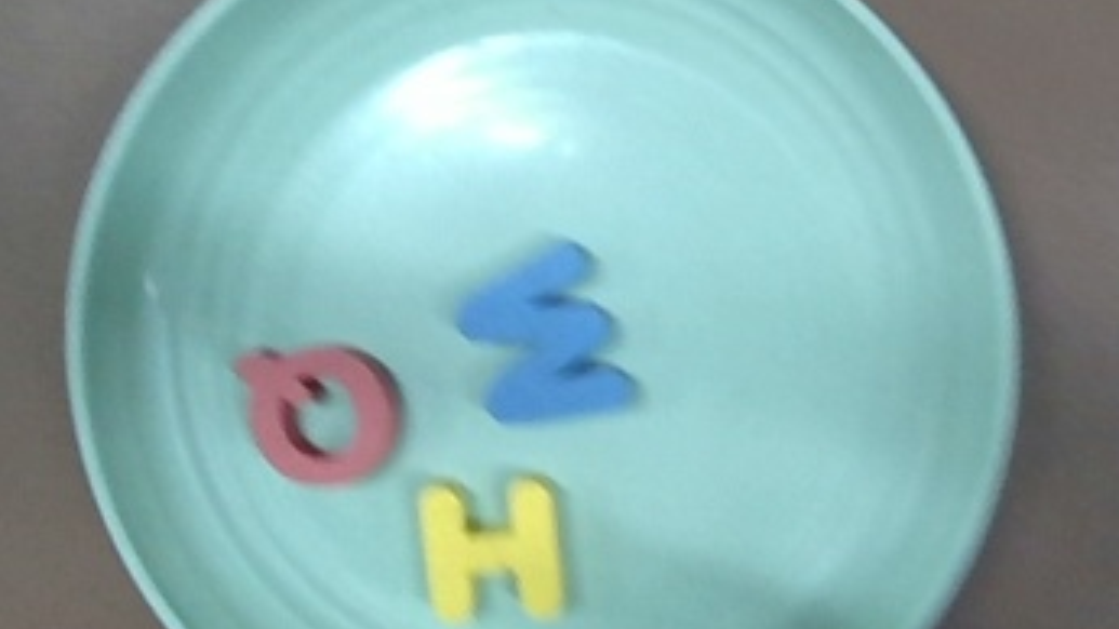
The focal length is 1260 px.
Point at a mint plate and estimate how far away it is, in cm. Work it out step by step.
Position in the image: (887, 163)
Opposite edges: (66, 346), (1020, 346)
Apparent size = 1020 - 66 = 954 px
True size ≈ 19.9 cm
Depth = focal length * true size / apparent size = 1260 * 19.9 / 954 = 26.3 cm
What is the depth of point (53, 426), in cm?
29.4
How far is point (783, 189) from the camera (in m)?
0.28
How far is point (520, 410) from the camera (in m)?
0.28
